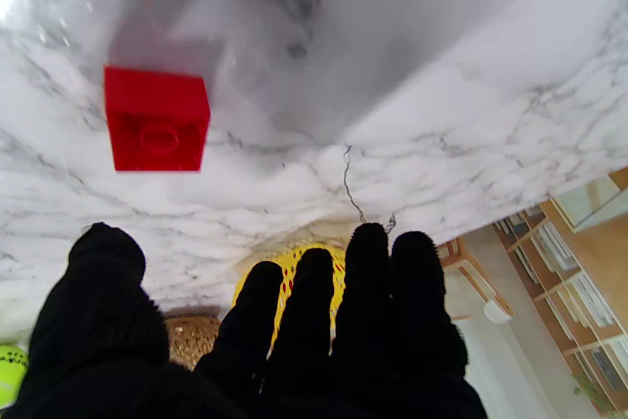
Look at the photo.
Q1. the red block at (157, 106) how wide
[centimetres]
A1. 3.1 cm

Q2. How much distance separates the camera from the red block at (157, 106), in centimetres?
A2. 10.1 cm

